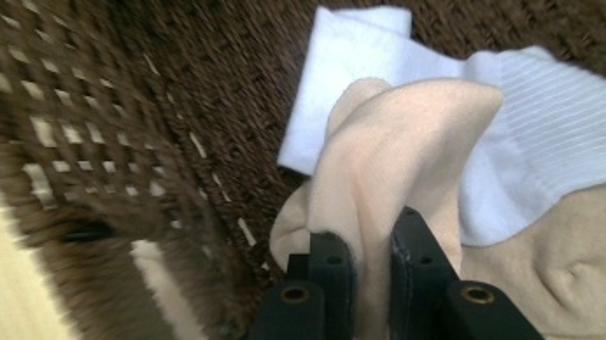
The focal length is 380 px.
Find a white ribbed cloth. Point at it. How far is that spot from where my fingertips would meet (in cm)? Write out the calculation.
Where the fingertips would meet: pixel (358, 232), depth ≈ 11.2 cm
White ribbed cloth: pixel (580, 134), depth ≈ 15.8 cm
Forward = object depth - fingertip depth = 15.8 - 11.2 = 4.6 cm
Right of the fingertips ≈ 9.6 cm
Down from the fingertips ≈ -3.8 cm
Total distance = sqrt(forward^2 + right^2 + down^2) = sqrt(4.6^2 + 9.6^2 + (-3.8)^2) = 11.3 cm
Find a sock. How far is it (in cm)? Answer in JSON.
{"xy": [407, 128], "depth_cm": 10.0}
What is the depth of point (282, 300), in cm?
7.2
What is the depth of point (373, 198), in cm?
9.9
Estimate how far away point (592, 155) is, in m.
0.156
